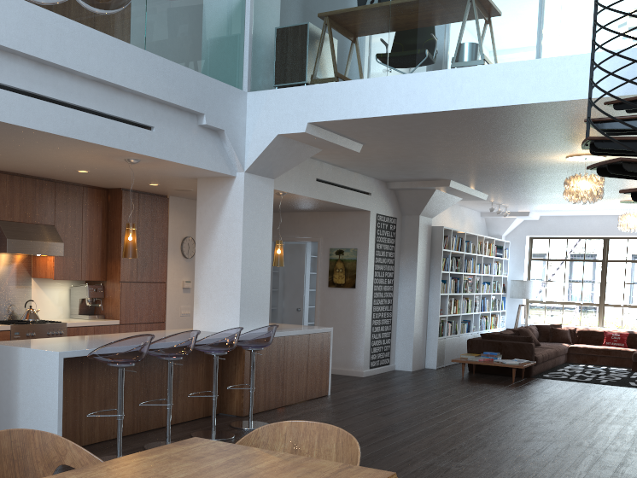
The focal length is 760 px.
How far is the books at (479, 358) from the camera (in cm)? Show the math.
Edge pixels: (463, 357), (494, 359)
Real size ≈ 48.3 cm
Size in pixels = √((494 - 463)² + (359 - 357)²) = 31 px
Depth = focal length × real size / size in pixels = 760 × 48.3 / 31 = 1184.1 cm
